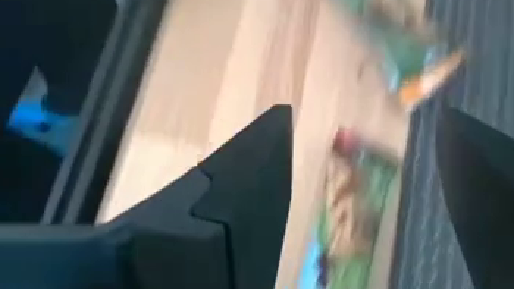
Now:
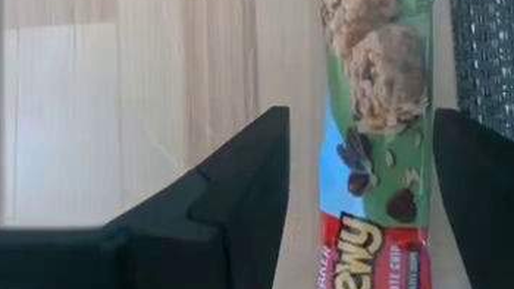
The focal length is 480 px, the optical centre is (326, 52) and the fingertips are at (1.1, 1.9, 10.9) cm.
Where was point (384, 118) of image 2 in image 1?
[346, 246]
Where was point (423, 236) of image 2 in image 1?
out of view
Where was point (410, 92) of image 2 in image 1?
[364, 235]
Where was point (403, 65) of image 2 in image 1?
[363, 220]
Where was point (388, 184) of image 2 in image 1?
[339, 287]
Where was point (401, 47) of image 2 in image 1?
[365, 210]
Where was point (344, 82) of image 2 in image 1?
[327, 223]
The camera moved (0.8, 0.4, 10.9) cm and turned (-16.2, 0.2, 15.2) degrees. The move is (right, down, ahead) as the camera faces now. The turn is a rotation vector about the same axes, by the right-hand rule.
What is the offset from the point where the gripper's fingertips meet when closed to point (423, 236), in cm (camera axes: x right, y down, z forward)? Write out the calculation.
Match in image 1: out of view, so can't triangulate
Depth by eye ≈ 11.8 cm
Right of the camera = (x - centre x) · depth / focal length = (423 - 326) · 11.8 / 480 = 2.4 cm
Down from the camera = (y - centre y) · depth / focal length = (236 - 52) · 11.8 / 480 = 4.5 cm
Offset = (right, down, depth) - fingertips = (2.4, 4.5, 11.8) - (1.1, 1.9, 10.9) = (1.3, 2.6, 0.9) cm
Between the fingers? no
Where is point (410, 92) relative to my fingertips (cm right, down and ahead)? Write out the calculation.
Match in image 1: (364, 235)
Lens distortion: small, but the shift is too small to rely on once the turn is undone
Depth by eye ≈ 12.0 cm
Right of the camera = (x - centre x) · depth / focal length = (410 - 326) · 12.0 / 480 = 2.1 cm
Down from the camera = (y - centre y) · depth / focal length = (92 - 52) · 12.0 / 480 = 1.0 cm
Offset = (right, down, depth) - fingertips = (2.1, 1.0, 12.0) - (1.1, 1.9, 10.9) = (1.0, -0.9, 1.1) cm
Between the fingers? maybe
